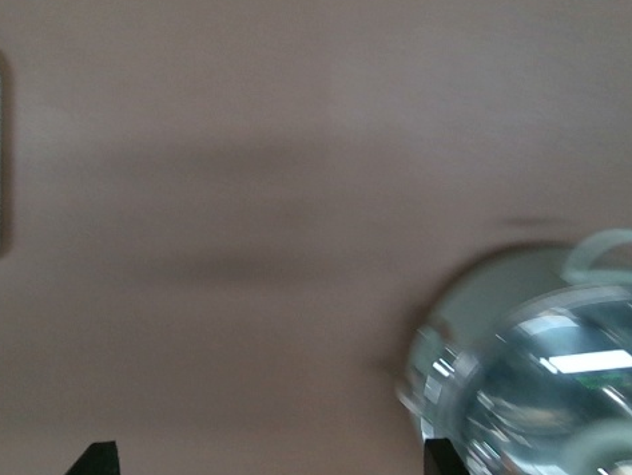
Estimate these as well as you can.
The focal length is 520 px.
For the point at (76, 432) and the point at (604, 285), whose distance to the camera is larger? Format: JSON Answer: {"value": "point at (76, 432)"}
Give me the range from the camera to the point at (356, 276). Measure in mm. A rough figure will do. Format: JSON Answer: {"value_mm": 499}
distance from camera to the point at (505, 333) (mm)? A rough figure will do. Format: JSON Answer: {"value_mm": 394}
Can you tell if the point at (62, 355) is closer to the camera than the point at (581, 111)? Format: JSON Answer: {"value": false}
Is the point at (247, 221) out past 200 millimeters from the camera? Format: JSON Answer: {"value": true}
